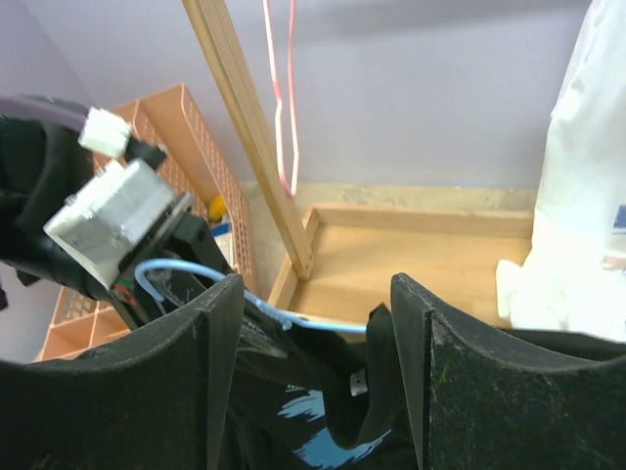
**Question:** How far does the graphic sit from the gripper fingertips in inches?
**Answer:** Estimated at 13.7 inches.

